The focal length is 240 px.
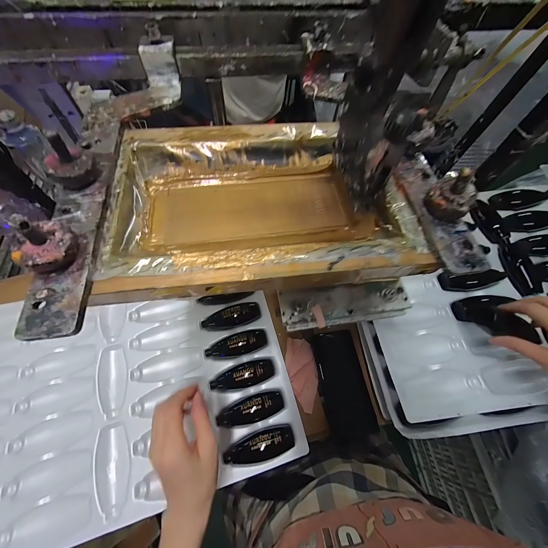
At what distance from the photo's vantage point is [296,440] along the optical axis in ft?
1.208

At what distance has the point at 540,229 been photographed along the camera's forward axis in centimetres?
45.8

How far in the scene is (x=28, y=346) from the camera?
40.4 cm

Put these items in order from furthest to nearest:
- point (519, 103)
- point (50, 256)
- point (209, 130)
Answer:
point (519, 103)
point (209, 130)
point (50, 256)

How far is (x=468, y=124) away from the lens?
1.662 ft

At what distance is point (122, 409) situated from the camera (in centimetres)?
37.0

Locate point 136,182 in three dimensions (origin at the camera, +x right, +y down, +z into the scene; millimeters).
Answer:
(-119, -79, 211)

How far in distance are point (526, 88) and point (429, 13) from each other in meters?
1.332

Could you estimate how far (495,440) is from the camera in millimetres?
756

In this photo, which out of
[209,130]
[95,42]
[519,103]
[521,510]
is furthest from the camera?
[519,103]

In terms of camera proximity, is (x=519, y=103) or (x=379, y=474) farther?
(x=519, y=103)

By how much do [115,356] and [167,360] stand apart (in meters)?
0.086

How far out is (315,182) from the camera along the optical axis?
230 mm

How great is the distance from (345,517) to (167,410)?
0.208 meters

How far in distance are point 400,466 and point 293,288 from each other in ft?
1.532

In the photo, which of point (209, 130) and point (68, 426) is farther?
point (68, 426)

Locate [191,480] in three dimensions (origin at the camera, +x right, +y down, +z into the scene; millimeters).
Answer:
(-83, 207, 244)

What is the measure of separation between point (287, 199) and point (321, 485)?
1.099 feet

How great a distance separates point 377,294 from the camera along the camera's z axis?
0.264 meters

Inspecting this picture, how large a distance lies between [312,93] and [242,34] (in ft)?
0.336

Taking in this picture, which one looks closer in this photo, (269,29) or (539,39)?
(269,29)

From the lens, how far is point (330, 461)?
39.9 centimetres

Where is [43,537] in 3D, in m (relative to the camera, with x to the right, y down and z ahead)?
(-0.292, 0.333, 0.308)
